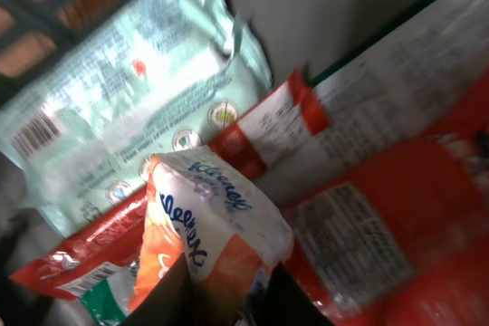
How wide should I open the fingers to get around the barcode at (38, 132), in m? That'd be about 0.014m.
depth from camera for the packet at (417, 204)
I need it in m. It's about 0.103m away.
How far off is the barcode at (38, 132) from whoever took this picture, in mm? It's 129mm away.
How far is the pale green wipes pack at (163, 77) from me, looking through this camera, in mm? The camera is 124mm from the pale green wipes pack at (163, 77).
